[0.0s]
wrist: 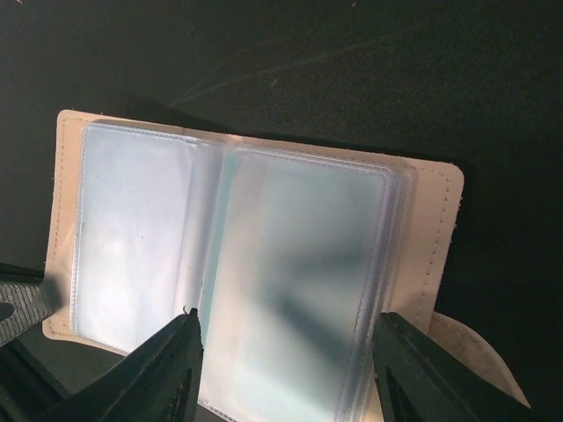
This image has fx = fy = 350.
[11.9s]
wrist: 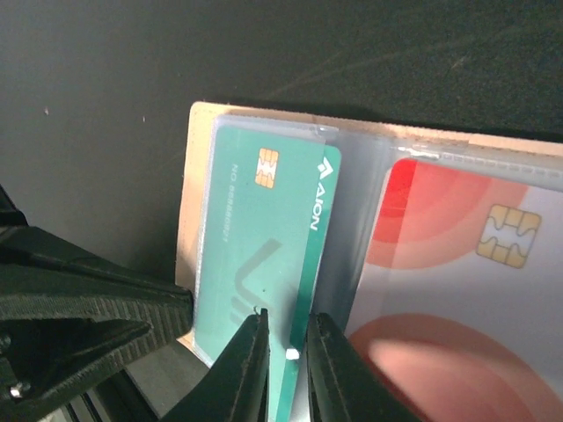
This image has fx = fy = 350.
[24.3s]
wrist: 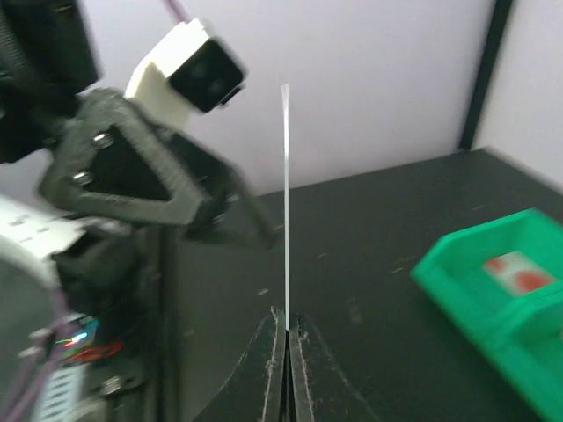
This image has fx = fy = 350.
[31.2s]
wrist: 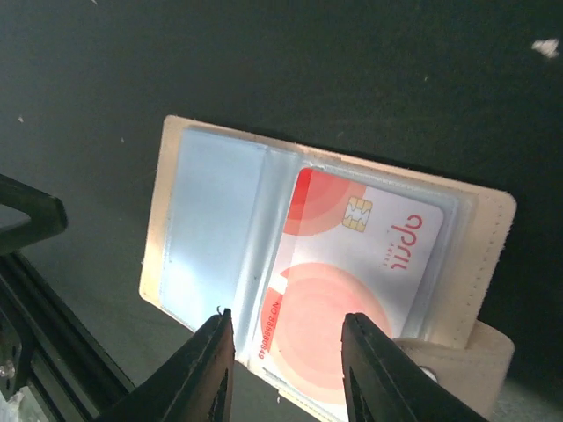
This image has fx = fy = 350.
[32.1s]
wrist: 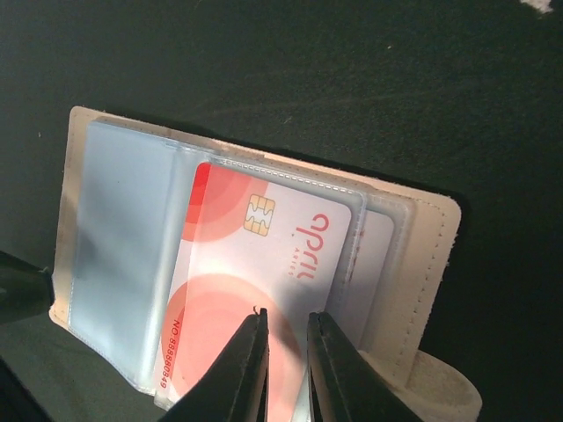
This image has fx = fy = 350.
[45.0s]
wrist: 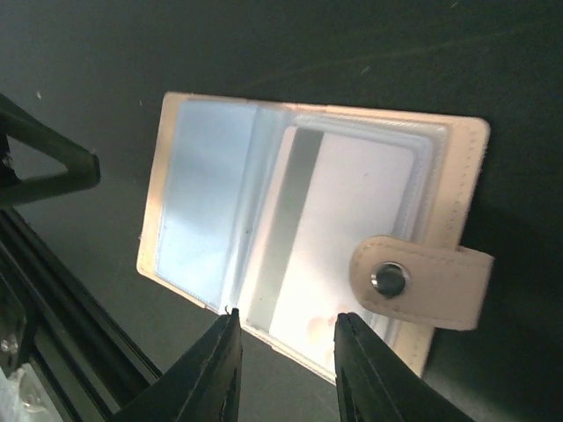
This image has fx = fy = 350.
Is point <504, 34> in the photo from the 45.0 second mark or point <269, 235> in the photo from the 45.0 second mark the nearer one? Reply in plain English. Pretty sure it's point <504, 34> in the photo from the 45.0 second mark.
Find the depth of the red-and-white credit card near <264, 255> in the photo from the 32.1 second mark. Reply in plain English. About 10.2 centimeters from the camera.
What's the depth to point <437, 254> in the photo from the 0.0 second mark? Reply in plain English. I'd say 9.4 centimeters.
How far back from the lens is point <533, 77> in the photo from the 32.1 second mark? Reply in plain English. The depth is 7.8 centimeters.
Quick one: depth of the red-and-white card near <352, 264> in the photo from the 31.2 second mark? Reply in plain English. Roughly 12.5 centimeters from the viewpoint.
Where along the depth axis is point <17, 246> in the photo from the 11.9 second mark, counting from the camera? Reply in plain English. 13.0 centimeters.
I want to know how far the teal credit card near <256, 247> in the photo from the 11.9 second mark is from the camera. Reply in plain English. I'd estimate 10.5 centimeters.
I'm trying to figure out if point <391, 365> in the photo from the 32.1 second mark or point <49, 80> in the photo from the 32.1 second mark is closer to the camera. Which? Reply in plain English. Pretty sure it's point <391, 365> in the photo from the 32.1 second mark.
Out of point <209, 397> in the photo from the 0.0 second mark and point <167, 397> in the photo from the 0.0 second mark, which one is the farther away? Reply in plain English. Point <209, 397> in the photo from the 0.0 second mark.
